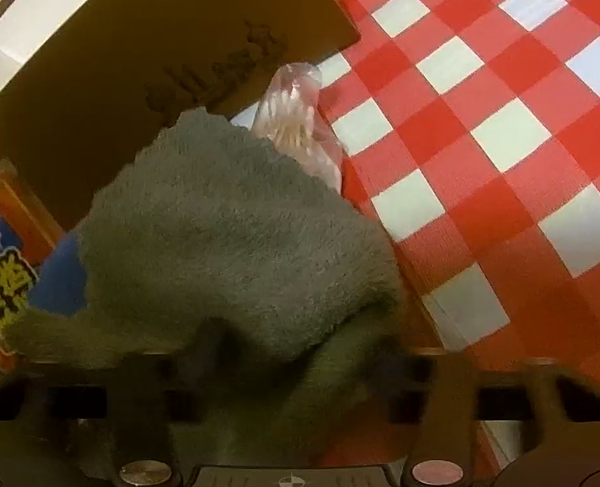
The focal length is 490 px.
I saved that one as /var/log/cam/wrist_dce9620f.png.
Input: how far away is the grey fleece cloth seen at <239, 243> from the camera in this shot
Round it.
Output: Approximately 20 cm.
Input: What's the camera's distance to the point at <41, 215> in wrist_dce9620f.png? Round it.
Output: Approximately 29 cm.
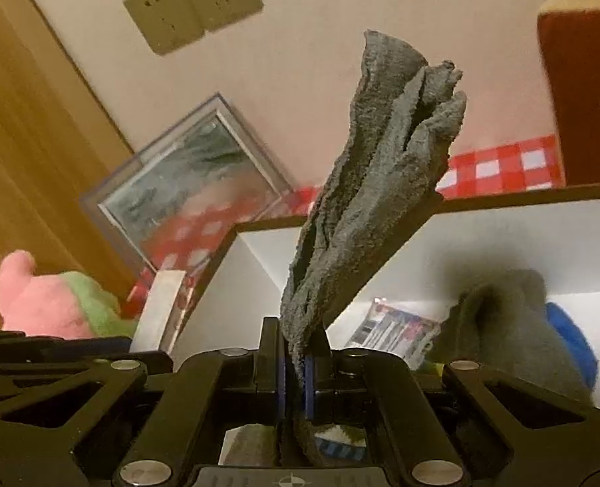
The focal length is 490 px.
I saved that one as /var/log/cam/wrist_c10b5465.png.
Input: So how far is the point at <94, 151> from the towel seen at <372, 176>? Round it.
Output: Approximately 64 cm.
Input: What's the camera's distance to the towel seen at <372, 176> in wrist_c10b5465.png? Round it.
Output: Approximately 10 cm.
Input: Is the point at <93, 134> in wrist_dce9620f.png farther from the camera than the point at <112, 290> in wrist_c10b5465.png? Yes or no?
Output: No.
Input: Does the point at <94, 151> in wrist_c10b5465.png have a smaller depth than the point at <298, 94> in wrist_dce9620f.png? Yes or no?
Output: No.
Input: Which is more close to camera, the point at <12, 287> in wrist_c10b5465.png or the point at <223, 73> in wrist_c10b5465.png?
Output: The point at <12, 287> in wrist_c10b5465.png.
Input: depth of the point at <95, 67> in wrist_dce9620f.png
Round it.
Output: Approximately 24 cm.
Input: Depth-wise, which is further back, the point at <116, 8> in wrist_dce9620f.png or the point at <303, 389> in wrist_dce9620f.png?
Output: The point at <116, 8> in wrist_dce9620f.png.
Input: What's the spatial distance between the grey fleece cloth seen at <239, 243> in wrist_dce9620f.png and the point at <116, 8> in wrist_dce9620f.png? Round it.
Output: Approximately 13 cm.
